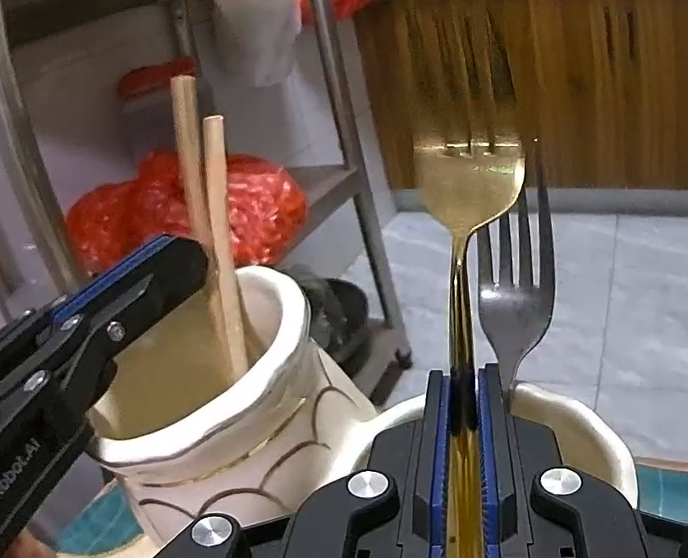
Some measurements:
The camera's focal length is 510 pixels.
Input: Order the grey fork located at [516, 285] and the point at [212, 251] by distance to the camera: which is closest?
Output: The grey fork located at [516, 285]
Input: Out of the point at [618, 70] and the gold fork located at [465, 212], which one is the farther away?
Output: The point at [618, 70]
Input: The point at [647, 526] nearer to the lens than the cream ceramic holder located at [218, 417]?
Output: Yep
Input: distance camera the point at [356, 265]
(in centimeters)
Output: 155.0 cm
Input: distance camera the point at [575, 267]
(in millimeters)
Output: 1231 mm
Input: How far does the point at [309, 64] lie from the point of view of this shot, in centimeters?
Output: 131.0 cm
